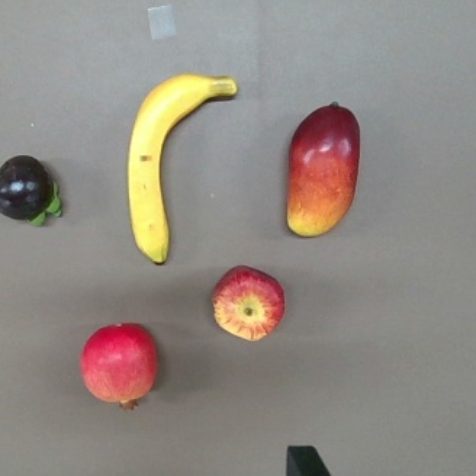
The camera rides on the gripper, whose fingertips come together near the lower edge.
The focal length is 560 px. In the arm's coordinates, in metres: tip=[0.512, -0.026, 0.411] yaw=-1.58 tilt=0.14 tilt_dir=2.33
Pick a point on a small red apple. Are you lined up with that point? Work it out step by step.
Small red apple: at (247, 293)
Where the gripper would land: (191, 233)
Gap right in the image: about 0.054 m
Gap up in the image: about -0.047 m
Image right, in the arm's axes = (cos(yaw), sin(yaw)) = (cos(-1.58), sin(-1.58)) = (-0.009, -1.000)
Image up, in the arm's axes = (-sin(yaw), cos(yaw)) = (1.000, -0.009)
Move = gap right * image right + gap up * image up = 0.054 * (-0.009, -1.000) + (-0.047) * (1.000, -0.009) = (-0.047, -0.054) m
New position = tip + move = (0.512, -0.026) + (-0.047, -0.054) = (0.465, -0.080) m
Length of the move = sqrt((-0.047)^2 + (-0.054)^2) = 0.072 m
Lined up (within 0.02 m)? 0.072 >= 0.02, so no
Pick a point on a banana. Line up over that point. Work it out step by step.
Banana: at (182, 93)
Where the gripper would land: (191, 233)
Gap right in the image: about -0.004 m
Gap up in the image: about 0.137 m
Image right, in the arm's axes = (cos(yaw), sin(yaw)) = (cos(-1.58), sin(-1.58)) = (-0.009, -1.000)
Image up, in the arm's axes = (-sin(yaw), cos(yaw)) = (1.000, -0.009)
Move = gap right * image right + gap up * image up = -0.004 * (-0.009, -1.000) + 0.137 * (1.000, -0.009) = (0.137, 0.003) m
New position = tip + move = (0.512, -0.026) + (0.137, 0.003) = (0.649, -0.023) m
Length of the move = sqrt(0.137^2 + 0.003^2) = 0.137 m
Already lined up (within 0.02 m)? 0.137 >= 0.02, so no
